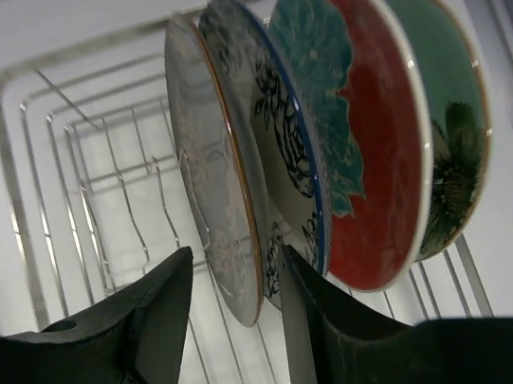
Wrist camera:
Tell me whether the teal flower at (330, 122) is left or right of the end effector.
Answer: Right
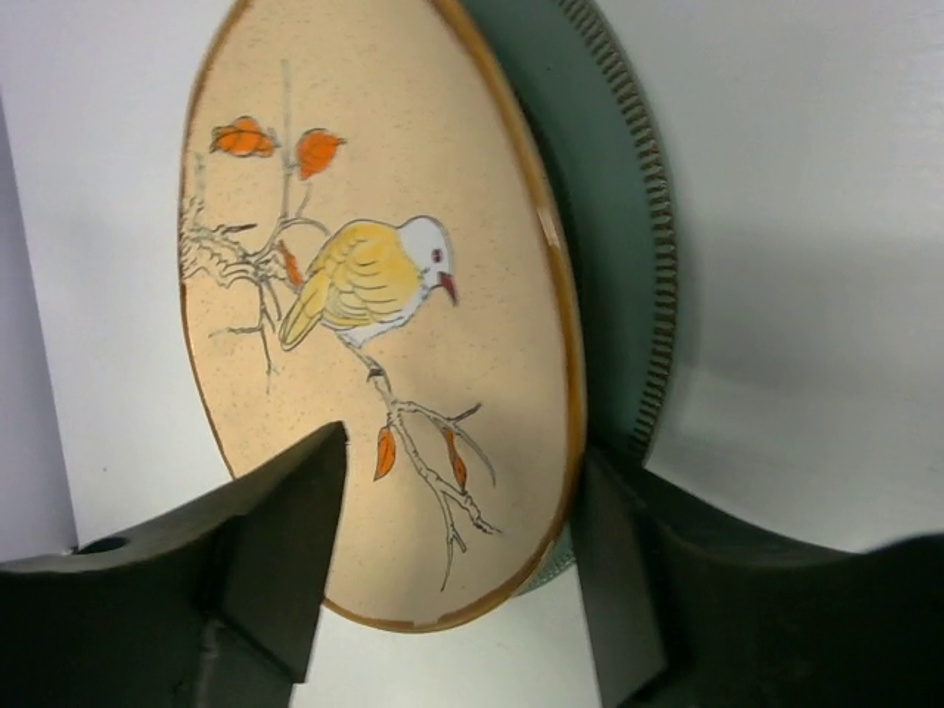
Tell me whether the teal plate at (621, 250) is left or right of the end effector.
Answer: Right
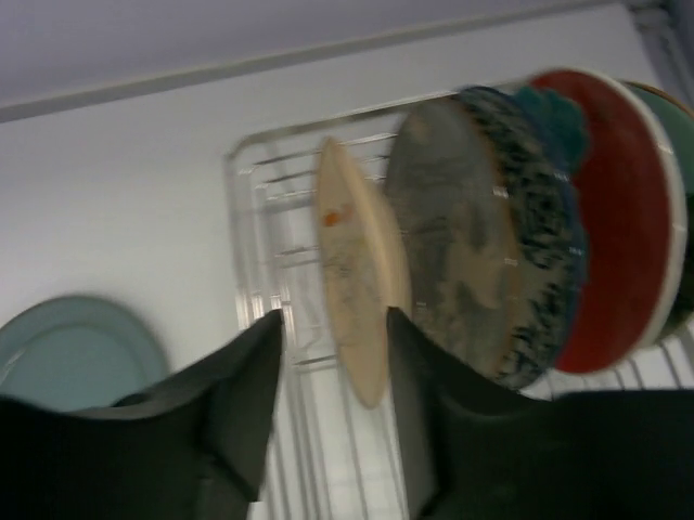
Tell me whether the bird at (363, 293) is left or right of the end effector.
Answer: Right
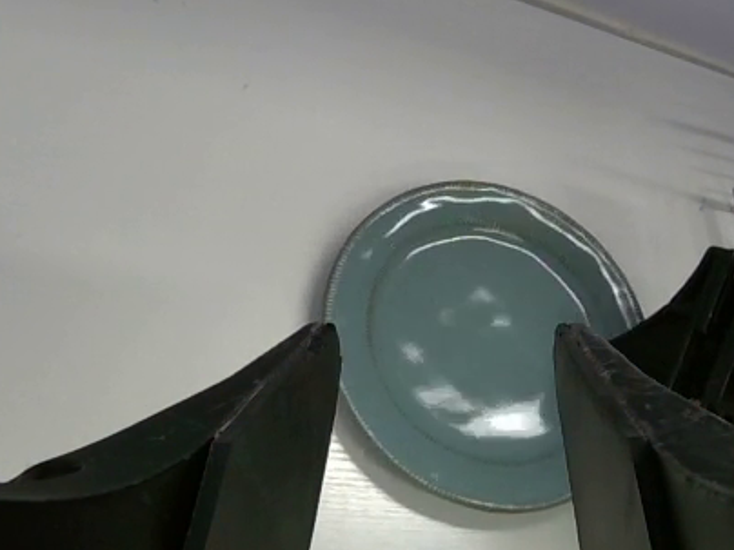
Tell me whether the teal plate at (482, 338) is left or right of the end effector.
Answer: Right
